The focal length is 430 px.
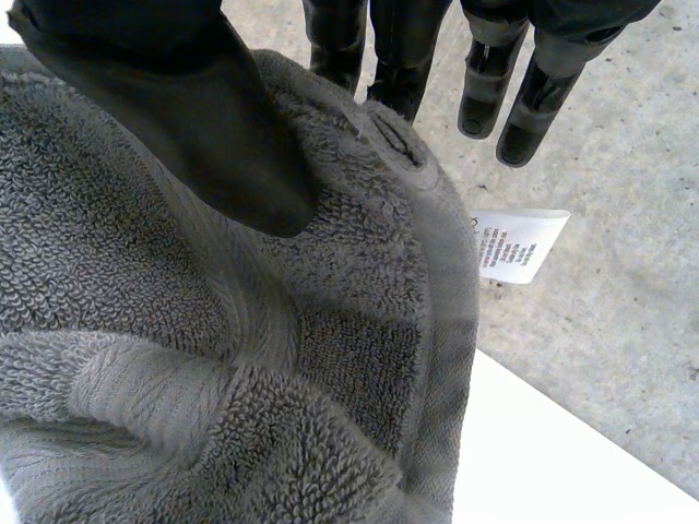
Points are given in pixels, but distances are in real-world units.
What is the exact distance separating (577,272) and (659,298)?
0.256ft

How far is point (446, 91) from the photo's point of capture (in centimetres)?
53.6

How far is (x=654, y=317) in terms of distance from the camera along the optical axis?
0.432 meters

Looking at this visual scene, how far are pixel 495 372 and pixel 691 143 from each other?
11.91 inches

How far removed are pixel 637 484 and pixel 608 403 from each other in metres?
0.082

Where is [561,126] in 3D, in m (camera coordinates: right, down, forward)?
(0.240, -0.147, 0.475)

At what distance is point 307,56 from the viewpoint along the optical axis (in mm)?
632

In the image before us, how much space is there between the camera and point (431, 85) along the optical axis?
0.545 metres

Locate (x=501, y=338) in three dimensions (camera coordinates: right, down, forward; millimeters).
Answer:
(182, 94, 500)

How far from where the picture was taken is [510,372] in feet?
1.601

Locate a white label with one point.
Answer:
(518, 247)

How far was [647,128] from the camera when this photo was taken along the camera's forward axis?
43.8cm

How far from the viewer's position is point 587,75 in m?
0.464

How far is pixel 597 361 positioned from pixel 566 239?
0.442 feet

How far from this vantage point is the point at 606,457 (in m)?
0.408
